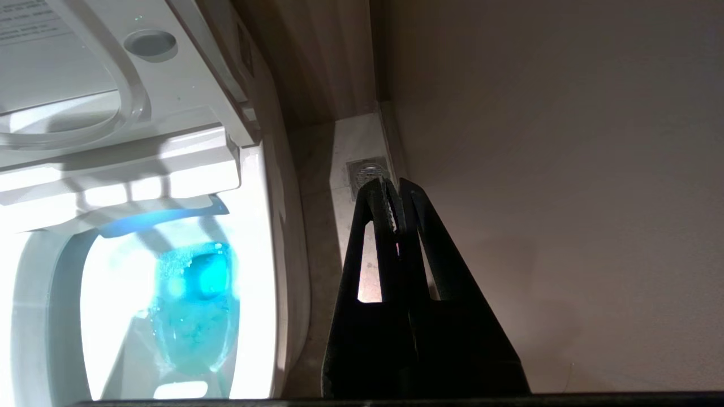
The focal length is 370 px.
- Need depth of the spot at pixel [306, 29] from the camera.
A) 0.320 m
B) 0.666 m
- B)
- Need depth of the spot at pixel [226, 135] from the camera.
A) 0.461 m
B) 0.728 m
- A)
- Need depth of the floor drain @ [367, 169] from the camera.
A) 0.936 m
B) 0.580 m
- A)
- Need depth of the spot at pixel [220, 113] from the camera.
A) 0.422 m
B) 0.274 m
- A)
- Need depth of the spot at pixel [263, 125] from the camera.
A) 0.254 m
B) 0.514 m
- B)
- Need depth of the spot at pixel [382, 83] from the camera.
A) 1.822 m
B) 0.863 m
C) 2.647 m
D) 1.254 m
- B)
